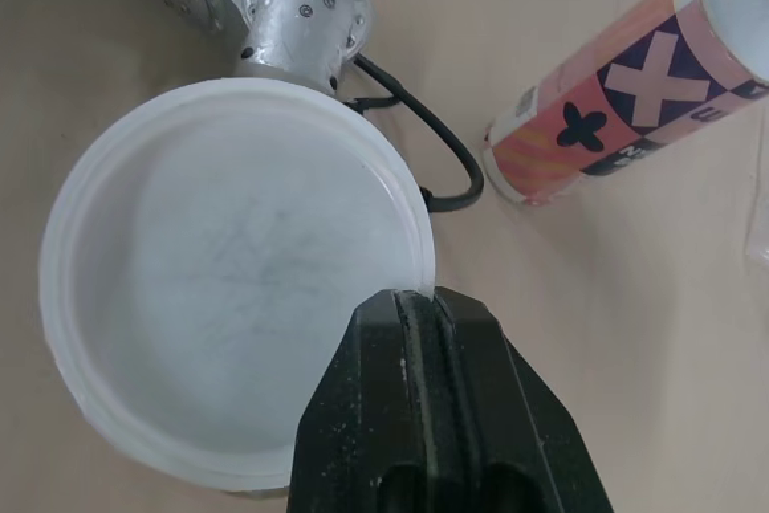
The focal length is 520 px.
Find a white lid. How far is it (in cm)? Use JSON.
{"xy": [223, 228], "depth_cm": 10.8}
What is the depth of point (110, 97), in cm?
23.8
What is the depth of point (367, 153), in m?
0.104
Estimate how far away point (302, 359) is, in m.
0.108
